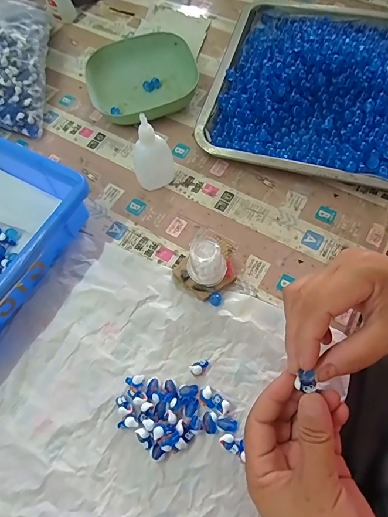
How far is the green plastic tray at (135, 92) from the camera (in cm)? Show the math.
Endpoints: (84, 77), (198, 77)
Real size ≈ 15.7 cm
Size in the image = 198 − 84 = 114 px
Focal length ≈ 340 px
Depth = focal length × real size / size in the image = 340 × 15.7 / 114 = 46.8 cm
